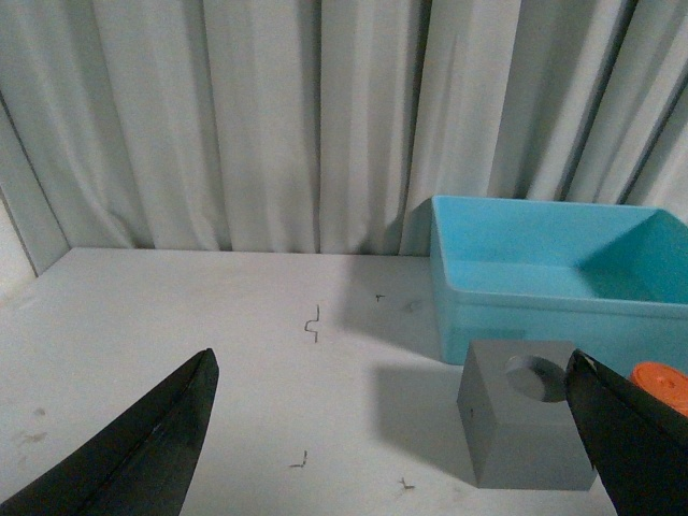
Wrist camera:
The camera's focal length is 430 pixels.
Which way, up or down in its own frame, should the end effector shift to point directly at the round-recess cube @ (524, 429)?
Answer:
Down.
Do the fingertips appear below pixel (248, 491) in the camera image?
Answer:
No.
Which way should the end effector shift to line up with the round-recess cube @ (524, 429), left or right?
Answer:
Right.
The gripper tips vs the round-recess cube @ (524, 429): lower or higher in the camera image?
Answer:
Higher.
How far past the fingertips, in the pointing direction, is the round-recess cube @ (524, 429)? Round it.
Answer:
5in.
